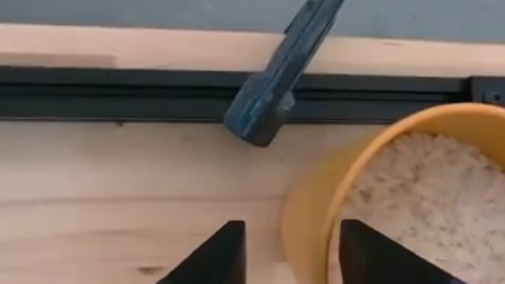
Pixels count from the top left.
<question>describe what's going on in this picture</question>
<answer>an orange-yellow container filled with pale, crumbly-looking stuff sits on a light wooden surface, with a dark stick-like object hanging above and to its left. a black rail runs across behind them, and two dark gripper fingers poke in from the bottom edge.</answer>
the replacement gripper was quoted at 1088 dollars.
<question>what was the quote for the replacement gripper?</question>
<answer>1088 dollars</answer>
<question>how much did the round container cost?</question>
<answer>can't tell from the photo</answer>
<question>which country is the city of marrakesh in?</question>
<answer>marrakesh is in morocco.</answer>
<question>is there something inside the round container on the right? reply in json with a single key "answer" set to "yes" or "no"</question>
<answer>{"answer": "yes"}</answer>
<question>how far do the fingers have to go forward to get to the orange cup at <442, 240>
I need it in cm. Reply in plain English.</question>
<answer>2.2 cm ahead.</answer>
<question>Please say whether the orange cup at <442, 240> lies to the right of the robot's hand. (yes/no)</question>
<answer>yes</answer>
